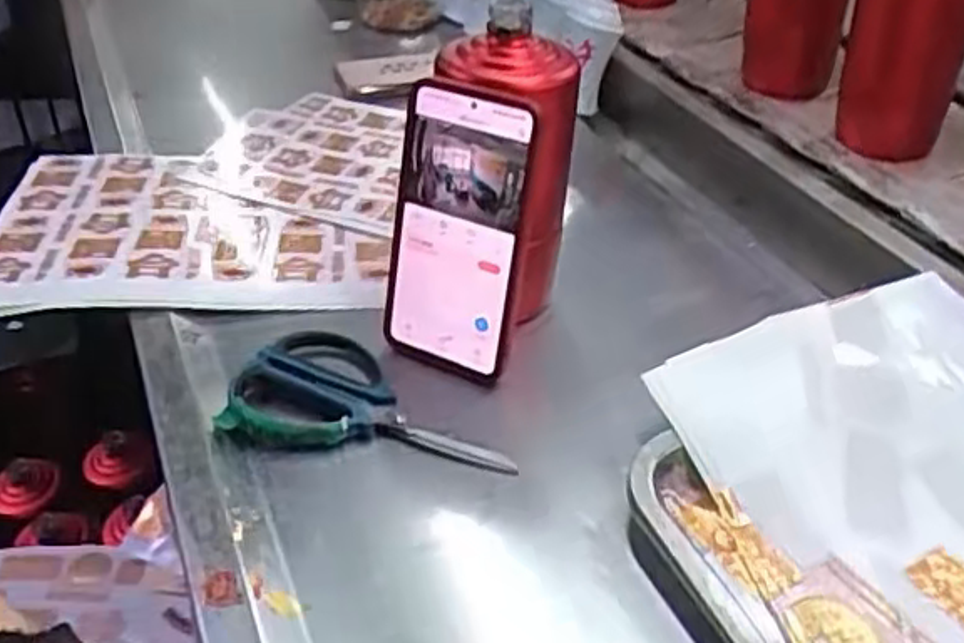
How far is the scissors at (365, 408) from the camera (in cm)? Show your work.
Edges: (214, 431), (511, 461)
True size across the view ≈ 16.7 cm
Size in the image = √((511 − 214)² + (461 − 431)²) = 299 px
Focal length ≈ 980 px
Depth = focal length × true size / size in the image = 980 × 16.7 / 299 = 54.7 cm
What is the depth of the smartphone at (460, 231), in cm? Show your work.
Edges: (476, 88), (440, 367)
True size across the view ≈ 16.1 cm
Size in the image = √((476 − 440)² + (367 − 88)²) = 281 px
Depth = focal length × true size / size in the image = 980 × 16.1 / 281 = 56.1 cm
